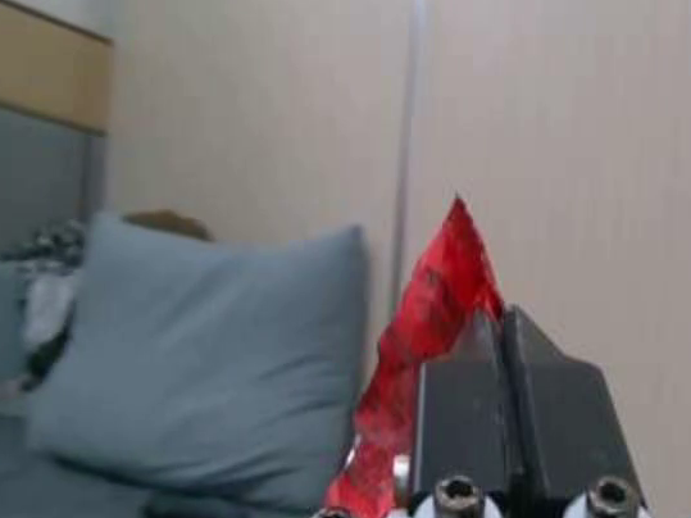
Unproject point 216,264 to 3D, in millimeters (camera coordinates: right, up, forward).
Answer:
(-254, -12, 1325)

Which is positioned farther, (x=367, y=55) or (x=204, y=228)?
(x=204, y=228)

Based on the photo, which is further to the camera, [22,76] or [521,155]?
[22,76]

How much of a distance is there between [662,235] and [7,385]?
1.553 m

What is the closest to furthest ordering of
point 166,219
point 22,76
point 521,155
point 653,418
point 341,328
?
point 653,418 < point 521,155 < point 341,328 < point 166,219 < point 22,76

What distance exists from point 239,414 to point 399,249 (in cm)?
36.7

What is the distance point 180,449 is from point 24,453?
346 mm

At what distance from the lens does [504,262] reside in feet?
3.334

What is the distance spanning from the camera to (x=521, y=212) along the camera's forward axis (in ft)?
3.291

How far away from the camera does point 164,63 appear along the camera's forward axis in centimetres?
183.0

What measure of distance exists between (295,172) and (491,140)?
501mm

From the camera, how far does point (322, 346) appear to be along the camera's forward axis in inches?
46.86

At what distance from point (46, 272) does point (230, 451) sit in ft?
2.952

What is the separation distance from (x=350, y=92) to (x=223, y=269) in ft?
1.206

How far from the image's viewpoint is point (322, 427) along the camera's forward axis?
1139 millimetres

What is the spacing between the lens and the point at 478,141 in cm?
107.3

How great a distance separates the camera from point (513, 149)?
1020 mm

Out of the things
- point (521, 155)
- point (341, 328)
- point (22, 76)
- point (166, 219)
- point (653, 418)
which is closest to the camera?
point (653, 418)

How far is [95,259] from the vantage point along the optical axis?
4.604ft

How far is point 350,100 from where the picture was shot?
130.4 cm

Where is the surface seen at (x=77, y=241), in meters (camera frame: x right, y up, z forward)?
(-0.722, 0.029, 1.863)

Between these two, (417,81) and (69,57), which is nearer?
(417,81)

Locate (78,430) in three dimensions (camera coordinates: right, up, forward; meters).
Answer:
(-0.490, -0.243, 1.242)
